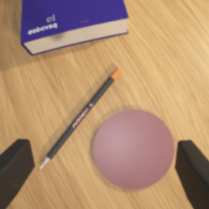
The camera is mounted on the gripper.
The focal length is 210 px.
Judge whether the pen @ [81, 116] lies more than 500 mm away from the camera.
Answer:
No.
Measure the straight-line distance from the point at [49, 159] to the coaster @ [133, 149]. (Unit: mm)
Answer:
About 92 mm.
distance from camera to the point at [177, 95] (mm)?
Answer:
About 222 mm.
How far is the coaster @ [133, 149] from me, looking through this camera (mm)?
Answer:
About 211 mm.
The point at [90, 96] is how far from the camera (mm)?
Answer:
About 232 mm.
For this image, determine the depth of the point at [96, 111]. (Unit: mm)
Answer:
About 227 mm.
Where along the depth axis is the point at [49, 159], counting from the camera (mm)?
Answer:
About 216 mm.
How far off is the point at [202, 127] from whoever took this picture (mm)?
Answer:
About 211 mm.
